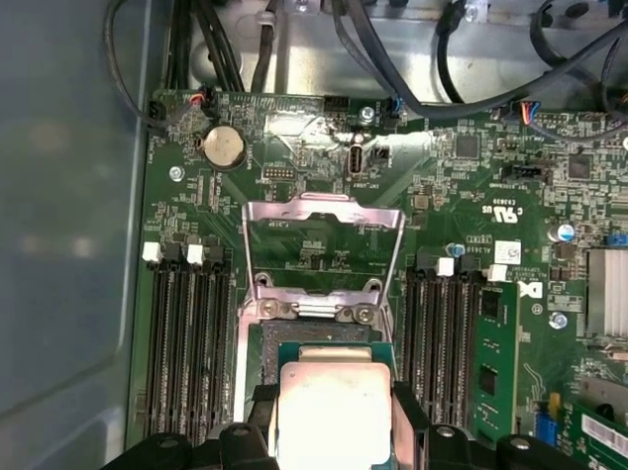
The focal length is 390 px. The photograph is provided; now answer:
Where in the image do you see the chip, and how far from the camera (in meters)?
(332,421), 0.140 meters

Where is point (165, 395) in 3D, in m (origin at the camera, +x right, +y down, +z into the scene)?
(-0.072, 0.078, 0.190)

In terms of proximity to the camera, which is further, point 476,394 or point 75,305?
point 476,394

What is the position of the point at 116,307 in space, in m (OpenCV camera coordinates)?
(-0.092, 0.034, 0.181)

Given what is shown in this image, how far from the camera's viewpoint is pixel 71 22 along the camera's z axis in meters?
0.138

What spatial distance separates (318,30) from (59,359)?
20.1 centimetres

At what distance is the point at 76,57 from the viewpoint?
0.466ft

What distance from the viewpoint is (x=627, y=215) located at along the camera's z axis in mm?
199

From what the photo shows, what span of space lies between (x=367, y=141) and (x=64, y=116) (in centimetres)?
13.1

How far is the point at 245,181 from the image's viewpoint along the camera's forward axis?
0.198 meters

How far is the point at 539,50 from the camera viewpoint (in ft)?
0.631

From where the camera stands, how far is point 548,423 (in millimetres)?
183

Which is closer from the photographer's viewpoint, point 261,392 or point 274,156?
point 261,392

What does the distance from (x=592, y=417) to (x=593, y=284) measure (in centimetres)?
6.5

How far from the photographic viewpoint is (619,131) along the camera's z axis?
0.199 metres

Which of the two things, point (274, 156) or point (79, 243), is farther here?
point (274, 156)

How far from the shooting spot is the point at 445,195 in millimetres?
199
